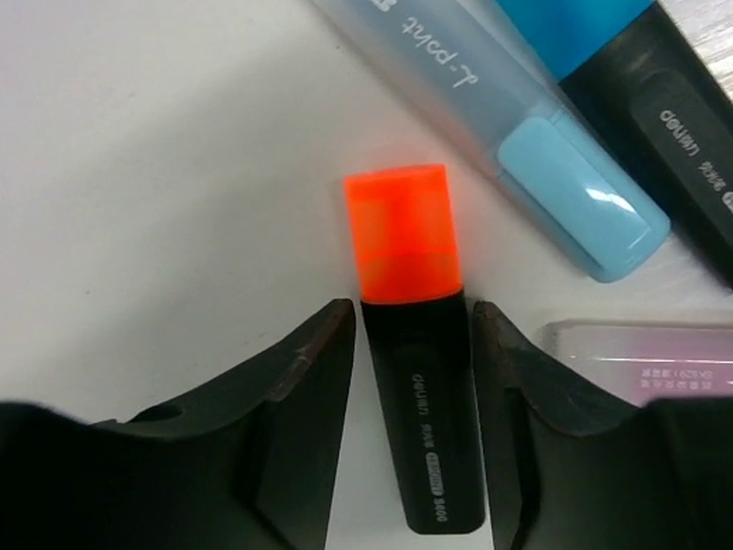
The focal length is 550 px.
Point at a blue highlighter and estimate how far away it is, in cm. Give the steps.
Location: (418, 35)
Endpoints: (430, 121), (502, 47)
Apparent span = sqrt((502 - 430)**2 + (121 - 47)**2) = 103 px
Real span ~ 2.4 cm
Distance from the camera = focal length * real span / apparent span = 550 * 2.4 / 103 = 12.8 cm
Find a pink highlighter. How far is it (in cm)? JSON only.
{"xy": [641, 363], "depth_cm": 13.6}
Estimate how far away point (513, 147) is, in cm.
12.6
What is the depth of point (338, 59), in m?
0.14
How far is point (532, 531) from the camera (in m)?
0.07
